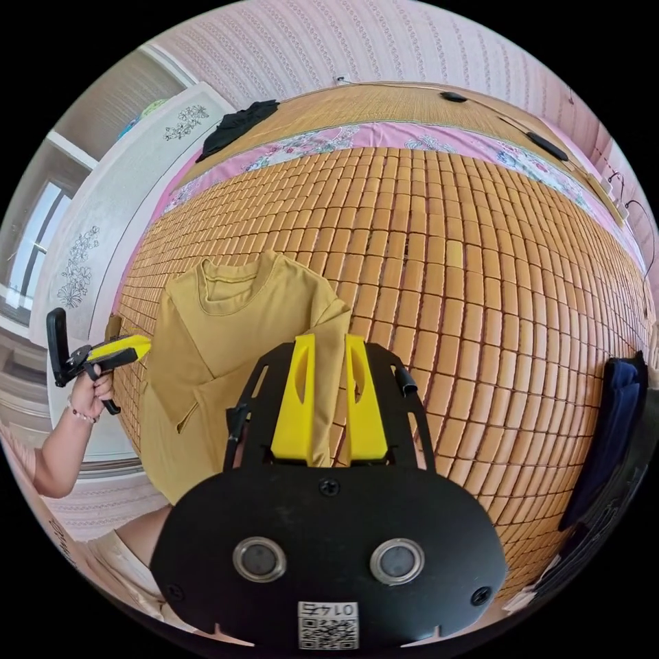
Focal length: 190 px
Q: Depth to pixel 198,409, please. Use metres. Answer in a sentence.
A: Along the camera's viewing axis, pixel 198,409 is 0.245 metres out.
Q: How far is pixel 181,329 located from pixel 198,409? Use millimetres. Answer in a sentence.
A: In the real scene, pixel 181,329 and pixel 198,409 are separated by 153 millimetres, point to point.
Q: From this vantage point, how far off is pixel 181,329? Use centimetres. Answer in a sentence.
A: In camera coordinates, pixel 181,329 has a depth of 29.5 centimetres.
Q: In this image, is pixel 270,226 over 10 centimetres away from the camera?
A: Yes
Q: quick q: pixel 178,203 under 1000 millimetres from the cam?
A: Yes
